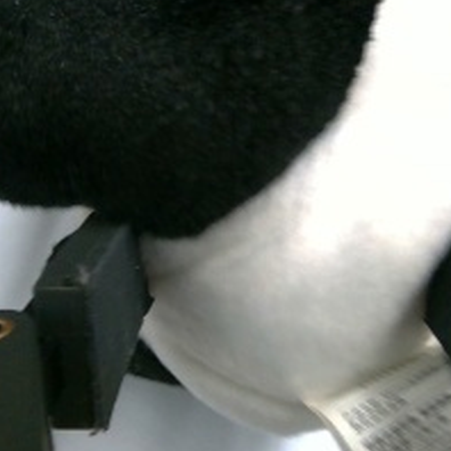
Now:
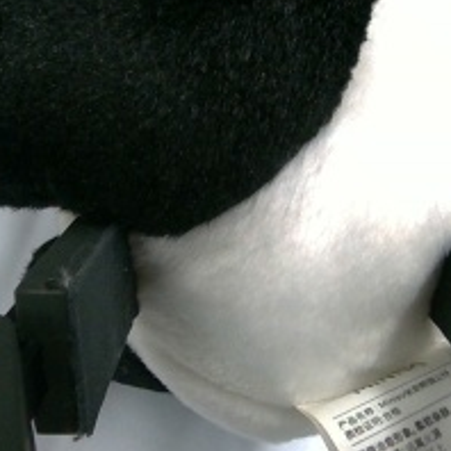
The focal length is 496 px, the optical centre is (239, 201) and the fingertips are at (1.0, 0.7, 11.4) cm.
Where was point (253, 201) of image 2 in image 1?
[266, 196]
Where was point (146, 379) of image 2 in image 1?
[160, 373]
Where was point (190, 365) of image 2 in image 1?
[202, 359]
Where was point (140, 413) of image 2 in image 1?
[154, 408]
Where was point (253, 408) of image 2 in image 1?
[263, 402]
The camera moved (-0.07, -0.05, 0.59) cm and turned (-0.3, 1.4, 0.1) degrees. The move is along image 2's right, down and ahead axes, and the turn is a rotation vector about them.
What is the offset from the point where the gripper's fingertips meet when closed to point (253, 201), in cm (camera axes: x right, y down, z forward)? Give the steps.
Match in image 1: (266, 196)
Lens distortion: small
With the camera's turn undone = (266, 196) rotated by (0.3, -1.4, -0.1) degrees = (254, 193)
Parallax in y = 193 - 201 = -8 px, too small to triangulate
Depth ≈ 9.7 cm
Right of the camera = (x - centre x) · depth / focal length = (253 - 239) · 9.7 / 496 = 0.3 cm
Down from the camera = (y - centre y) · depth / focal length = (201 - 201) · 9.7 / 496 = 0.0 cm
Offset = (right, down, depth) - fingertips = (0.3, 0.0, 9.7) - (1.0, 0.7, 11.4) = (-0.7, -0.7, -1.7) cm
Between the fingers? maybe
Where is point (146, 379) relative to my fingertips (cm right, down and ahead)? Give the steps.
Match in image 1: (160, 373)
Lens distortion: small
With the camera's turn undone = (160, 373) rotated by (0.3, -1.4, -0.1) degrees = (148, 371)
Parallax in y = 371 - 379 = -8 px, too small to triangulate
Depth ≈ 18.2 cm
Right of the camera = (x - centre x) · depth / focal length = (146 - 239) · 18.2 / 496 = -3.4 cm
Down from the camera = (y - centre y) · depth / focal length = (379 - 201) · 18.2 / 496 = 6.5 cm
Offset = (right, down, depth) - fingertips = (-3.4, 6.5, 18.2) - (1.0, 0.7, 11.4) = (-4.4, 5.8, 6.8) cm
Between the fingers? no
